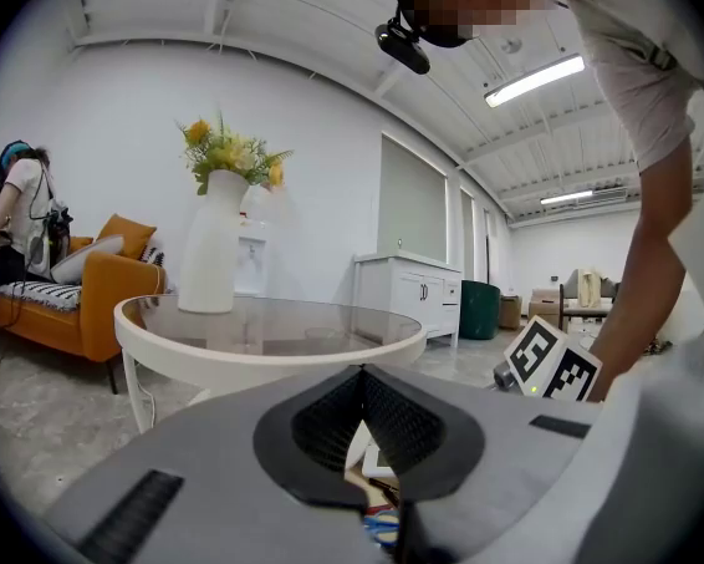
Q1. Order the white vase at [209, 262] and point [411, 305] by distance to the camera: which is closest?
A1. the white vase at [209, 262]

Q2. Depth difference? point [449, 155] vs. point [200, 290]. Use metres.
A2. 2.18 m

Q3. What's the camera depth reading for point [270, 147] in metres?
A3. 1.27 m

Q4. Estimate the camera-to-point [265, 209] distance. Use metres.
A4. 1.08 m

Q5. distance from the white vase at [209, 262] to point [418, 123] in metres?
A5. 2.91 m

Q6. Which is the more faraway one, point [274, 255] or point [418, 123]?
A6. point [418, 123]

